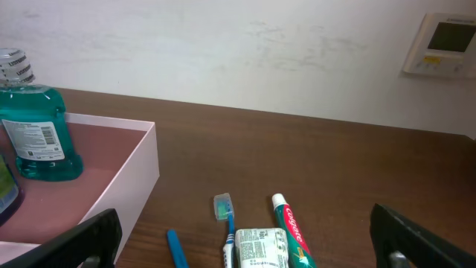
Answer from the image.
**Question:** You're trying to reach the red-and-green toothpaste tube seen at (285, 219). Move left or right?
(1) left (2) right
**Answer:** (2) right

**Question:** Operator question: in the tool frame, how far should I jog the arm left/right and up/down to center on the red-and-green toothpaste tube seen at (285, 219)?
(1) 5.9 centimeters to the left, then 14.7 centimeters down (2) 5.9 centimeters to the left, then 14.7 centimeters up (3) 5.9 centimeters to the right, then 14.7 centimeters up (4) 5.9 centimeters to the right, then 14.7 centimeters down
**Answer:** (4) 5.9 centimeters to the right, then 14.7 centimeters down

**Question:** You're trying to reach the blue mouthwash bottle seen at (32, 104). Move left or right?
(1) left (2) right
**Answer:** (1) left

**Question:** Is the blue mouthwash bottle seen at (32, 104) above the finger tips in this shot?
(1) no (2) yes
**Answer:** (2) yes

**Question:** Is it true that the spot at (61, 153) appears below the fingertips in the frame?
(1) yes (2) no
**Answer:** (2) no

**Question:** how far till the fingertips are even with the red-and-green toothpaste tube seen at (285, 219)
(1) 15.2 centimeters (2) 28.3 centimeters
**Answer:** (1) 15.2 centimeters

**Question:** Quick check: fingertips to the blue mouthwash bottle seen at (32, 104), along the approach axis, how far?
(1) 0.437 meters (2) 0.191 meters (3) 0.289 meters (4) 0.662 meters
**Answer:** (2) 0.191 meters

